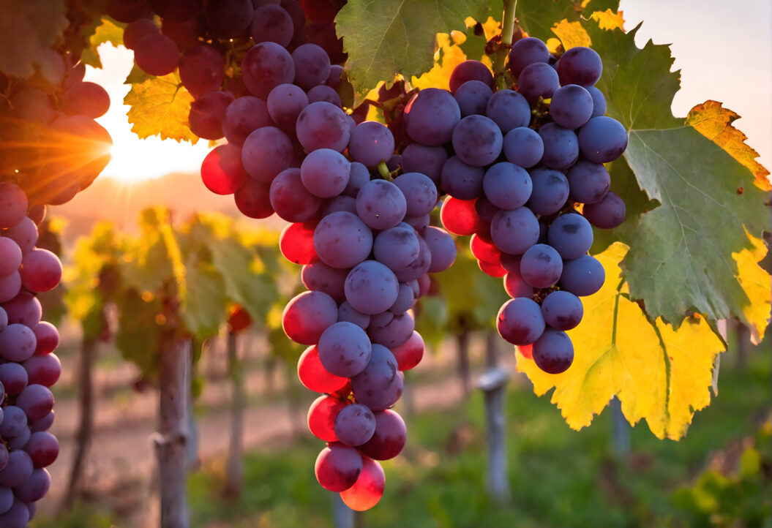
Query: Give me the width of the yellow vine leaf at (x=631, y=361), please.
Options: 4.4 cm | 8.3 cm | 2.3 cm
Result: 8.3 cm
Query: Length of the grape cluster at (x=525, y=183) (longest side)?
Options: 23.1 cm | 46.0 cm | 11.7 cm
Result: 11.7 cm
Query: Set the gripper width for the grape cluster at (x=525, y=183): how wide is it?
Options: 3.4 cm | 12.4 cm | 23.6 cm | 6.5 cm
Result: 6.5 cm
